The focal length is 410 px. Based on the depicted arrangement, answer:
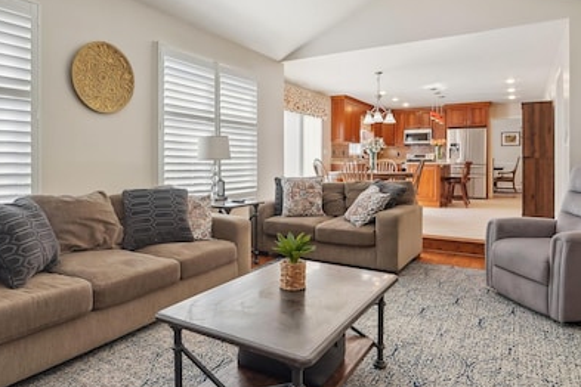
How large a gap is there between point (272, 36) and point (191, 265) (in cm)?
316

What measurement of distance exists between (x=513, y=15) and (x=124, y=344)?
4661mm

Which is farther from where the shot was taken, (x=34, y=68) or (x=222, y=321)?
(x=34, y=68)

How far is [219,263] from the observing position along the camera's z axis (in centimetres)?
318

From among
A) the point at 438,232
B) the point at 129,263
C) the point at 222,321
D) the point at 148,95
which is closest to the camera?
the point at 222,321

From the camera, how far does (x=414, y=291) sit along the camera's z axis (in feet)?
11.3

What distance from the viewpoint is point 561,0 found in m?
4.04

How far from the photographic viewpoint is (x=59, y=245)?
2.70m

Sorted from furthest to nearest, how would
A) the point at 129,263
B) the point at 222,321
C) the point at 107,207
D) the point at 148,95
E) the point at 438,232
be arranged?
the point at 438,232
the point at 148,95
the point at 107,207
the point at 129,263
the point at 222,321

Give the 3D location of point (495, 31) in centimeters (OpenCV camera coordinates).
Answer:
(223, -177, 436)

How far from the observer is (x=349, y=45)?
16.7 ft

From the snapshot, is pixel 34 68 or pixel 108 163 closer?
pixel 34 68

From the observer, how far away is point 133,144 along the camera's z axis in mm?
3692

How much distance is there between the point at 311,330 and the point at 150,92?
3.01m

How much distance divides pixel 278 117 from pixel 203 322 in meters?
4.35

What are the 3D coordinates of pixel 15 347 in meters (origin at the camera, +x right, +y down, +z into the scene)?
(-1.31, 0.73, 1.97)

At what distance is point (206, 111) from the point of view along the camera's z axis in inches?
174

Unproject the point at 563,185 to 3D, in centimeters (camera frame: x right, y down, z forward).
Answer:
(316, -12, 484)

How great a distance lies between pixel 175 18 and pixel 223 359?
3289mm

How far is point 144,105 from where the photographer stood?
12.3 feet

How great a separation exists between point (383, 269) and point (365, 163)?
564cm

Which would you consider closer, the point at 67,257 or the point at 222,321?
the point at 222,321

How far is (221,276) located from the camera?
10.6 feet
